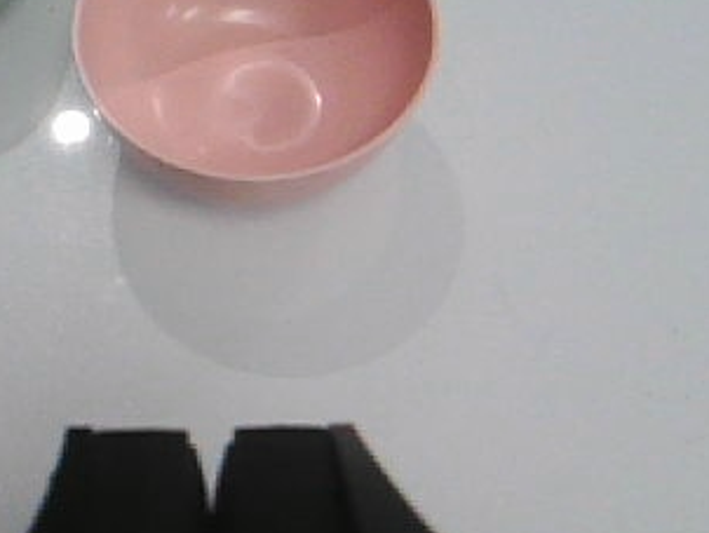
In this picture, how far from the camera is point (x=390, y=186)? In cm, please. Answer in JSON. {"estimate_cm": 46.1}
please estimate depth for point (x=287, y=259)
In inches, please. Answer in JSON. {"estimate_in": 17.4}
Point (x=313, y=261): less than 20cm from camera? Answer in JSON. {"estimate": false}
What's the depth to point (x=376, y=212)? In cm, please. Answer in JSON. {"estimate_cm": 45.5}
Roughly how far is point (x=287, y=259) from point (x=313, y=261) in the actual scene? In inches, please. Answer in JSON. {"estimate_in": 0.4}
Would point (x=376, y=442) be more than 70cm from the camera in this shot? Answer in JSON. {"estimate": false}
